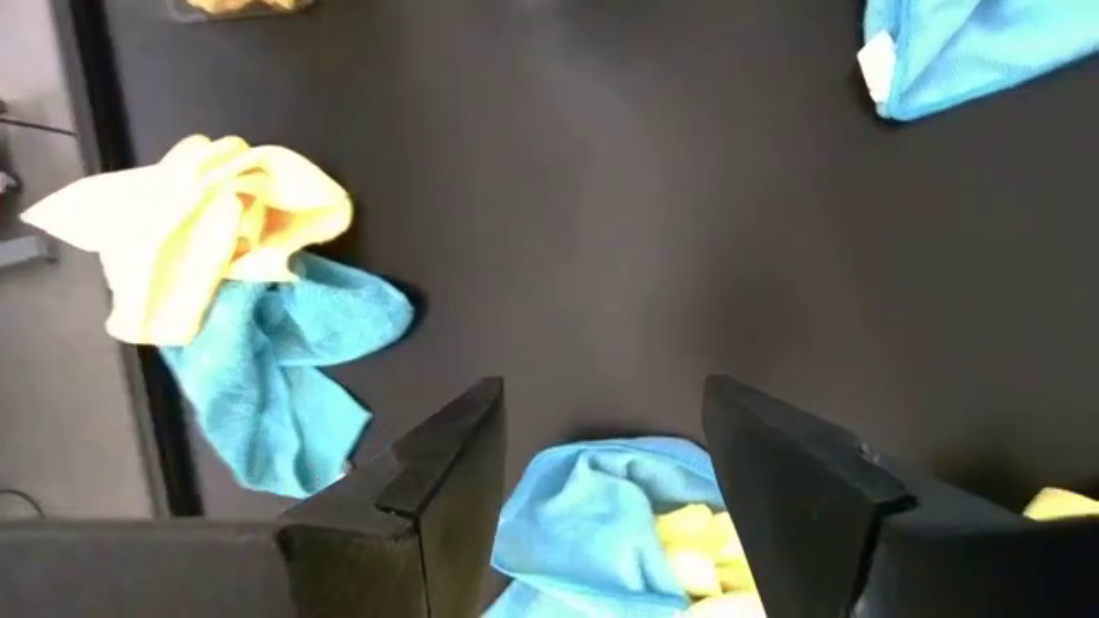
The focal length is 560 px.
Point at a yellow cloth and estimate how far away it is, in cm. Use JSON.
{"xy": [196, 220], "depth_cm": 35.2}
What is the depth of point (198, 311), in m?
0.371
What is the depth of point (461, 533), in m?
0.077
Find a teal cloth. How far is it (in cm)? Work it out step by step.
Pixel: (284, 421)
Endpoints: (230, 465), (318, 257)
Apparent size = sqrt((318 - 230)**2 + (465 - 257)**2) = 226 px
Physical size ~ 16.1 cm
Distance = focal length * physical size / apparent size = 560 * 16.1 / 226 = 39.9 cm
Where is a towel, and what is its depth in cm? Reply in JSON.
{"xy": [952, 50], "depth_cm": 26.1}
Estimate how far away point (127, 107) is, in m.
0.442
